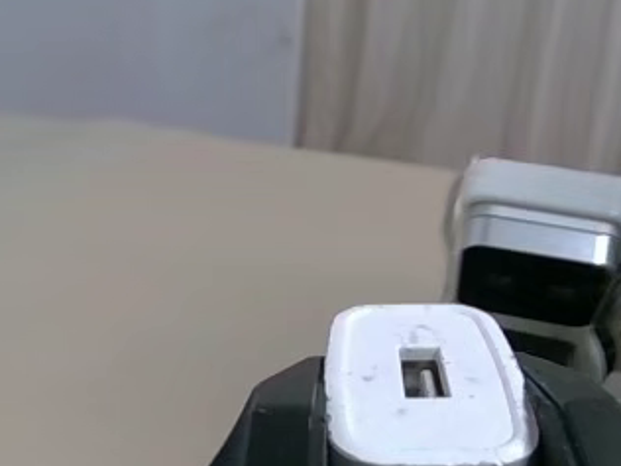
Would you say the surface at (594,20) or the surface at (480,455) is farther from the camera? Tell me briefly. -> Farther: the surface at (594,20)
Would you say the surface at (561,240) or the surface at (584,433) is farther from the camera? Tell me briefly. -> Farther: the surface at (561,240)
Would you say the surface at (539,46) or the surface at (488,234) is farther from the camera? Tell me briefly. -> Farther: the surface at (539,46)
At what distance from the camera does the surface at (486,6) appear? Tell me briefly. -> Roughly 144.7 cm from the viewpoint.
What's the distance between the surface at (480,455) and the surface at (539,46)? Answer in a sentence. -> It comes to 147.3 cm.
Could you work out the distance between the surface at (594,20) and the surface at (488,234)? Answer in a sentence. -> The distance is about 134.1 cm.
